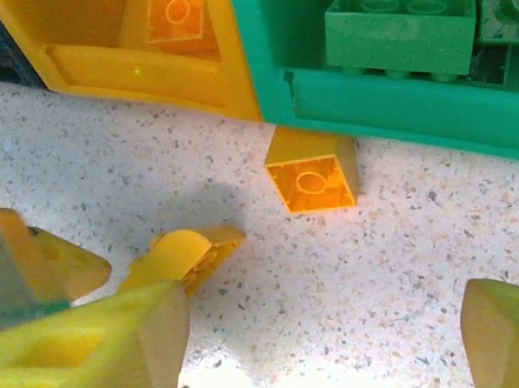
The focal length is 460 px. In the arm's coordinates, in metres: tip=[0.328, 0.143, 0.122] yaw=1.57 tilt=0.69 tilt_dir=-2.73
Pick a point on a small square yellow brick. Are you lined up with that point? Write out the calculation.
Small square yellow brick: at (313, 179)
Spot straight below the gripper: (404, 252)
Offset right in the picture ≈ -0.034 m
Offset up in the picture ≈ 0.032 m
Picture right, in the arm's axes = (cos(yaw), sin(yaw)) = (cos(1.57), sin(1.57)) = (0.001, 1.000)
Picture up, in the arm's axes = (-sin(yaw), cos(yaw)) = (-1.000, 0.001)
Move = offset right × picture right + offset up × picture up = -0.034 × (0.001, 1.000) + 0.032 × (-1.000, 0.001) = (-0.032, -0.034) m
Target = tip + move = (0.328, 0.143) + (-0.032, -0.034) = (0.296, 0.109) m
Distance to move = √((-0.032)² + (-0.034)²) = 0.047 m
Lined up (within 0.02 m)? 0.047 ≥ 0.02, so no
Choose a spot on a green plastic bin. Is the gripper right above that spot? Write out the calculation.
Green plastic bin: at (433, 111)
Spot straight below the gripper: (404, 252)
Offset right in the picture ≈ 0.018 m
Offset up in the picture ≈ 0.053 m
Picture right, in the arm's axes = (cos(yaw), sin(yaw)) = (cos(1.57), sin(1.57)) = (0.001, 1.000)
Picture up, in the arm's axes = (-sin(yaw), cos(yaw)) = (-1.000, 0.001)
Move = offset right × picture right + offset up × picture up = 0.018 × (0.001, 1.000) + 0.053 × (-1.000, 0.001) = (-0.053, 0.018) m
Target = tip + move = (0.328, 0.143) + (-0.053, 0.018) = (0.275, 0.161) m
Distance to move = √((-0.053)² + 0.018²) = 0.056 m
Lined up (within 0.02 m)? 0.056 ≥ 0.02, so no
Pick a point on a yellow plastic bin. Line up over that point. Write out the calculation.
Yellow plastic bin: at (115, 69)
Spot straight below the gripper: (404, 252)
Offset right in the picture ≈ -0.119 m
Offset up in the picture ≈ 0.082 m
Picture right, in the arm's axes = (cos(yaw), sin(yaw)) = (cos(1.57), sin(1.57)) = (0.001, 1.000)
Picture up, in the arm's axes = (-sin(yaw), cos(yaw)) = (-1.000, 0.001)
Move = offset right × picture right + offset up × picture up = -0.119 × (0.001, 1.000) + 0.082 × (-1.000, 0.001) = (-0.082, -0.119) m
Target = tip + move = (0.328, 0.143) + (-0.082, -0.119) = (0.246, 0.024) m
Distance to move = √((-0.082)² + (-0.119)²) = 0.145 m
Lined up to begin with (within 0.02 m)? 0.145 ≥ 0.02, so no
